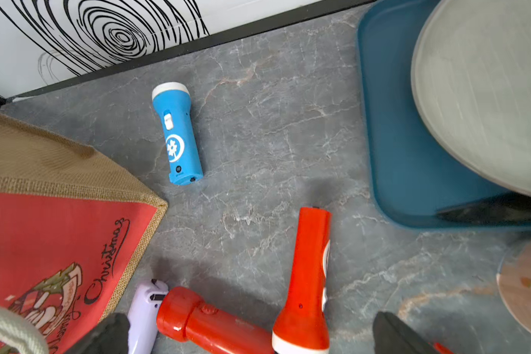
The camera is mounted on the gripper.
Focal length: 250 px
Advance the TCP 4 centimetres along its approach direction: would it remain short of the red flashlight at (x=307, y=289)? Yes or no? yes
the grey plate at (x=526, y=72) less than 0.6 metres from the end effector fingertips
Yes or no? yes
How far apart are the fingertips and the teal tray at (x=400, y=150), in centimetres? I'd put it at 21.1 centimetres.
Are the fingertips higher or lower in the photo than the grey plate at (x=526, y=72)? In the photo, the fingertips appear lower than the grey plate at (x=526, y=72).
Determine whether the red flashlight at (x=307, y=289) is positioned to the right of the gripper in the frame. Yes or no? yes
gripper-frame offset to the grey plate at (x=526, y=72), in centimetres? The gripper should go 21.9 centimetres right, 6.9 centimetres up and 15.8 centimetres forward.
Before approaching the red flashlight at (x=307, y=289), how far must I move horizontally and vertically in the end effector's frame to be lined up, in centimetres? Go 4.5 centimetres right and 8.4 centimetres down.
